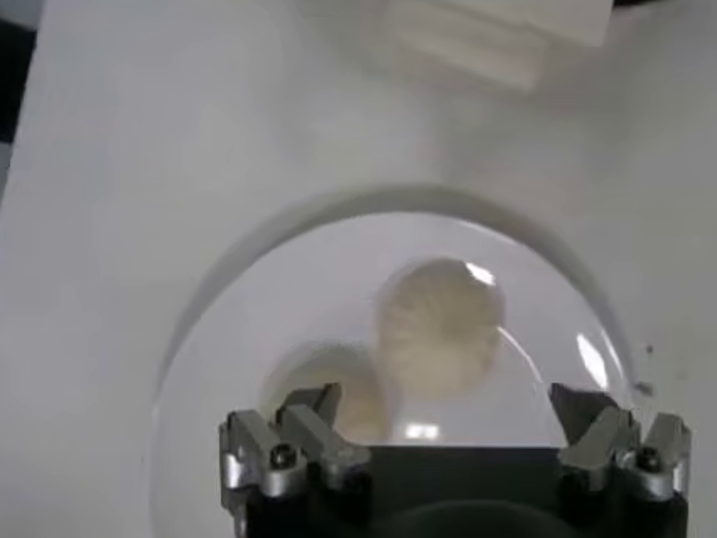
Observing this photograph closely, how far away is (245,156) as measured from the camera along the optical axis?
37.6cm

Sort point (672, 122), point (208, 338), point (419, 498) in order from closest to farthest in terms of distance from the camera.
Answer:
point (419, 498) → point (208, 338) → point (672, 122)

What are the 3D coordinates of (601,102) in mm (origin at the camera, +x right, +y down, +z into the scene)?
(178, -122, 384)

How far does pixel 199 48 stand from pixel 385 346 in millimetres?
233

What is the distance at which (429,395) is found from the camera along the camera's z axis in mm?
365

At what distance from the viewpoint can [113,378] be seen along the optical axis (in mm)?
367

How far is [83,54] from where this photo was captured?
377mm

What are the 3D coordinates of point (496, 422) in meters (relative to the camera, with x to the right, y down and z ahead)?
(0.094, 0.104, 0.367)

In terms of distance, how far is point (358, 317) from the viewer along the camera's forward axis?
0.36m

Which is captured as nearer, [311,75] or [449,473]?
[449,473]

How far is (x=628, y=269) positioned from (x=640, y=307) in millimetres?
29

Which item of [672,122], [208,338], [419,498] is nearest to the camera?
[419,498]

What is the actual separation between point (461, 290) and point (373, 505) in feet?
0.78

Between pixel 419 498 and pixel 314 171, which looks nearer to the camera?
pixel 419 498

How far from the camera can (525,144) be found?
0.38 metres

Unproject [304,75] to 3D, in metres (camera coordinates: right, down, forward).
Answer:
(-0.036, -0.131, 0.379)

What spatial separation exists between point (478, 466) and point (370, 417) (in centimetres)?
21.5

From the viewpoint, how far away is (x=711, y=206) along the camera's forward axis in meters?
0.38

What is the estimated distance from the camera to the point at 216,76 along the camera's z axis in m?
0.38

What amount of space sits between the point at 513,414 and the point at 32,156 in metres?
0.35

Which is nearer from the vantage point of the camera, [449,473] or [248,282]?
[449,473]

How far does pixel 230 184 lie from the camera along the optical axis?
0.38 metres

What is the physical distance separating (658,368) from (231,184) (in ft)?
1.07
